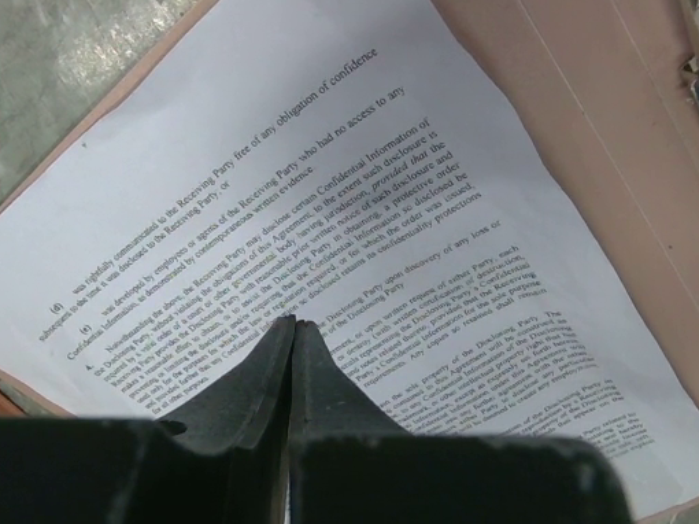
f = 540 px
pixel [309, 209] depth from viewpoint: 18.1 centimeters
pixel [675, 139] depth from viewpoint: 17.6 centimeters
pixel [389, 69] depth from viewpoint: 15.9 centimeters
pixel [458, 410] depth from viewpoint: 23.0 centimeters
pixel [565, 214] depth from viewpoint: 18.5 centimeters
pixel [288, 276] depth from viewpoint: 19.4 centimeters
